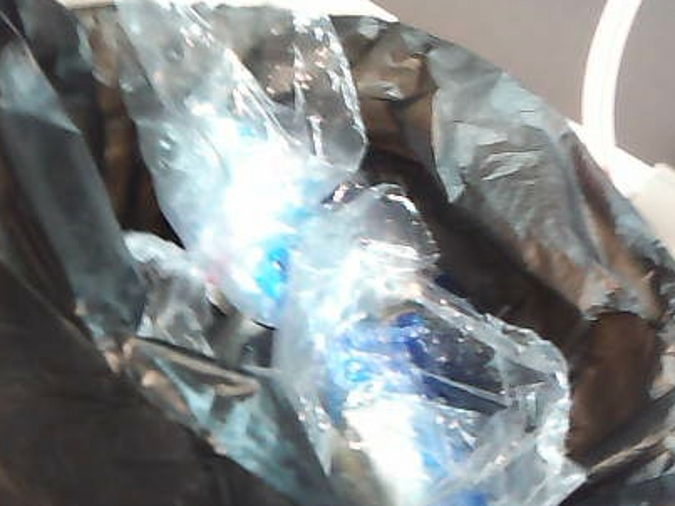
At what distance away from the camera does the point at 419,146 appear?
0.899ft

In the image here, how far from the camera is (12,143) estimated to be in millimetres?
153

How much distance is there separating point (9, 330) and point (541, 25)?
0.65m

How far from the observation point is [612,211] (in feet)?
0.85

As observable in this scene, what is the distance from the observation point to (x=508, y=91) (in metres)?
0.29

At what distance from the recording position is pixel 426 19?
819 mm

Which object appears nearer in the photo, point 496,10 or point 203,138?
point 203,138

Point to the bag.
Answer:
[131,443]

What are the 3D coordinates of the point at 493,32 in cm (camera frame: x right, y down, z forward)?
(15.1, -21.5, 76.9)

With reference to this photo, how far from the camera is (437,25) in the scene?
0.81 m

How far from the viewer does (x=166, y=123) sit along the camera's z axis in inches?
9.54

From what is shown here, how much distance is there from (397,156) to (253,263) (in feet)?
0.25

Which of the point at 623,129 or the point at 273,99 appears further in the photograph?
the point at 623,129

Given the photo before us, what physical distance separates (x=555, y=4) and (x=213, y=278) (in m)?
0.57

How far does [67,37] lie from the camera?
9.29 inches

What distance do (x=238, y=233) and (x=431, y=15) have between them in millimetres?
631

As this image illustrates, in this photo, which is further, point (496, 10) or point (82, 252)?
point (496, 10)

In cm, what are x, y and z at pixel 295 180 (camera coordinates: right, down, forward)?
(-1.3, -2.3, 24.4)
